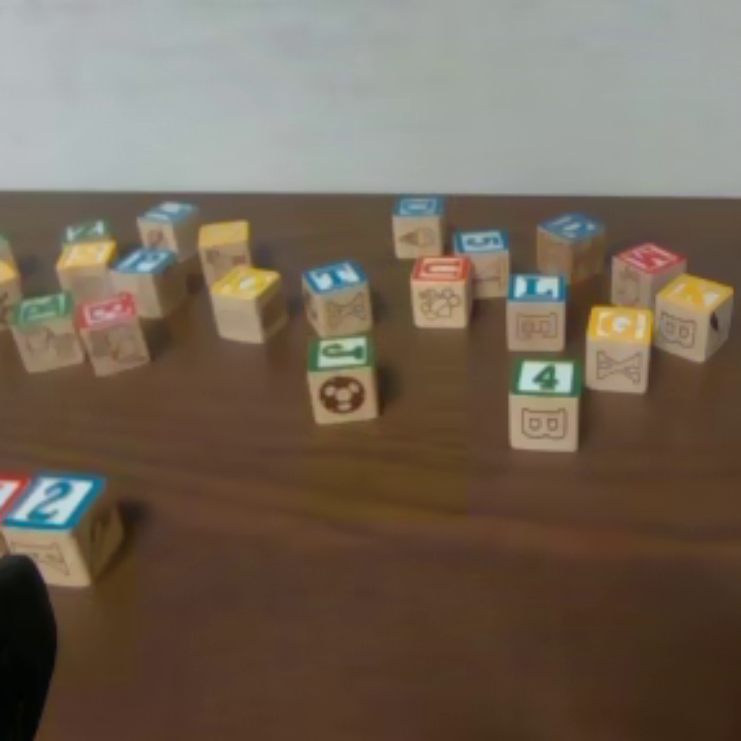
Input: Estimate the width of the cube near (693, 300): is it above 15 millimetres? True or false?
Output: True
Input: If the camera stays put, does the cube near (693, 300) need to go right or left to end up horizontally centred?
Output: Left
